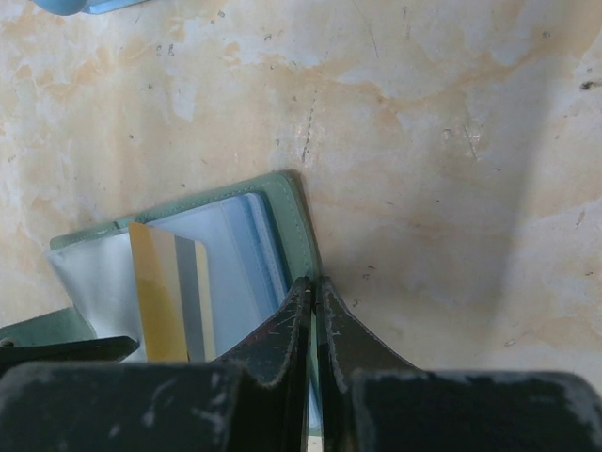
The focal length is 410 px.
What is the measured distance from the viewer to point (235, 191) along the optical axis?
0.533 feet

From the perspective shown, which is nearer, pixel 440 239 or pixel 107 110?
pixel 440 239

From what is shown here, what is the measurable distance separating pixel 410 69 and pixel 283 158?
0.05 metres

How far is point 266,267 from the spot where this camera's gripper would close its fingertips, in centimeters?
2.0

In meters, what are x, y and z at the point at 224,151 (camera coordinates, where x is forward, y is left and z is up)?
(0.162, 0.030, 0.029)

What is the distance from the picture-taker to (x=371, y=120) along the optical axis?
12.9 cm

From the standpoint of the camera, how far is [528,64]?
103 millimetres

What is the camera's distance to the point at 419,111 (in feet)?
0.40

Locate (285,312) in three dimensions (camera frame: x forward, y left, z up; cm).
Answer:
(10.7, 0.4, -2.3)

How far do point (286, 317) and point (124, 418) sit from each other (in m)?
0.07

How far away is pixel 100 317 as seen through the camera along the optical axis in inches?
8.75

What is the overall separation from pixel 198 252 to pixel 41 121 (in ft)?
0.41

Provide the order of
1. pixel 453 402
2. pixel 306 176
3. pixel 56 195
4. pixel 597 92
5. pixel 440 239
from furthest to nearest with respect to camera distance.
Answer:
pixel 56 195, pixel 306 176, pixel 440 239, pixel 597 92, pixel 453 402

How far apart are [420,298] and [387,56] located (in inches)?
3.05

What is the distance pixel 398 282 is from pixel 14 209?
0.24 metres

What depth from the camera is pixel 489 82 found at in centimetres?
10.9

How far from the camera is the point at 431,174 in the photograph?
123 mm

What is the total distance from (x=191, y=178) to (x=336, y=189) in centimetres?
6.8

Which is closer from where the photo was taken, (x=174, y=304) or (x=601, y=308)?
(x=601, y=308)

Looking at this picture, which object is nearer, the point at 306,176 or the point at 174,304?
the point at 306,176

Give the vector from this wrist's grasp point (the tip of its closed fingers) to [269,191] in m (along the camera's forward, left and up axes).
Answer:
(0.004, 0.017, 0.034)

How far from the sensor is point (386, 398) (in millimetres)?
31

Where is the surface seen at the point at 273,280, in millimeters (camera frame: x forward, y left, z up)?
(154, 10, -20)

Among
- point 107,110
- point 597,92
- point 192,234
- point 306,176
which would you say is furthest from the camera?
point 107,110

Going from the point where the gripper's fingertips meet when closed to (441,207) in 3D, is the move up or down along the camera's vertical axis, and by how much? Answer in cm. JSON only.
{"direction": "up", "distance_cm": 2.7}

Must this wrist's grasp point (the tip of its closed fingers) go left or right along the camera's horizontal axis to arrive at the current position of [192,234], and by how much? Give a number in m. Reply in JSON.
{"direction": "left", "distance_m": 0.050}

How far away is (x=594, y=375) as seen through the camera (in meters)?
0.11
